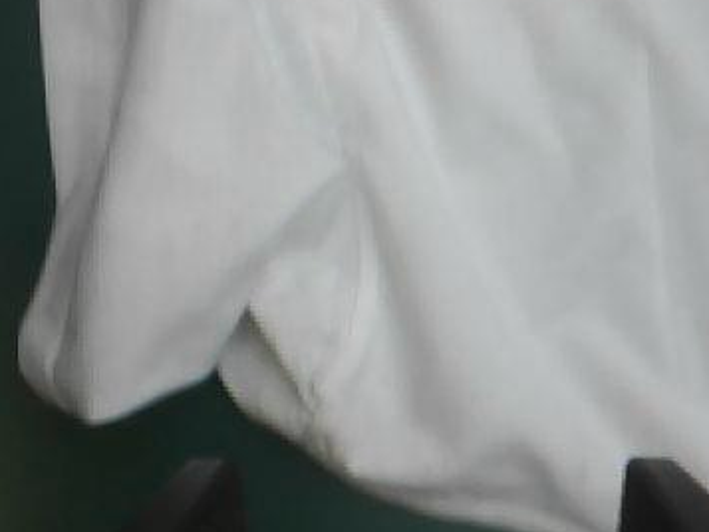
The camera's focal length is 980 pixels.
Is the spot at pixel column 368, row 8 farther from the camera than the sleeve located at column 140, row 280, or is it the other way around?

spot at pixel column 368, row 8

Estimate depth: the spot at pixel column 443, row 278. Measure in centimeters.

30.6

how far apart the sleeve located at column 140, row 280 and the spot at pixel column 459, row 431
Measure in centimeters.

10.7

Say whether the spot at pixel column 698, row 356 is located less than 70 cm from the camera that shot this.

Yep.

